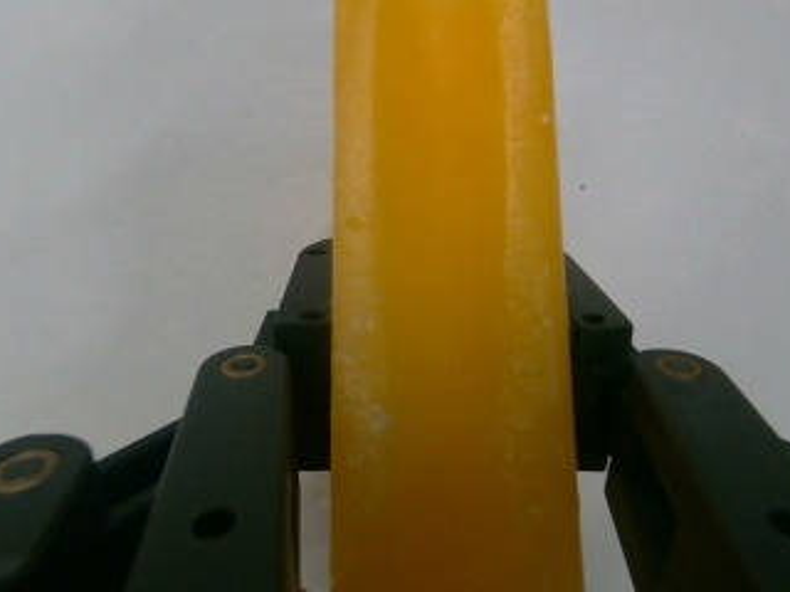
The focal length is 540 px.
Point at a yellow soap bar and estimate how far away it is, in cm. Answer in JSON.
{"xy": [455, 464], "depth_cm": 7.0}
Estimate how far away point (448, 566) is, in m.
0.068
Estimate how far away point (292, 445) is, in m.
0.068
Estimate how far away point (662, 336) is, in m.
0.135
